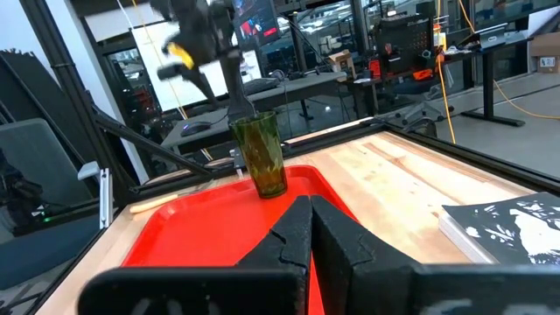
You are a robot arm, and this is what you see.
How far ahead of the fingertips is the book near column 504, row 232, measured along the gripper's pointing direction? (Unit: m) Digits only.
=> 0.162
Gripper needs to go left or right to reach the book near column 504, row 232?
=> right
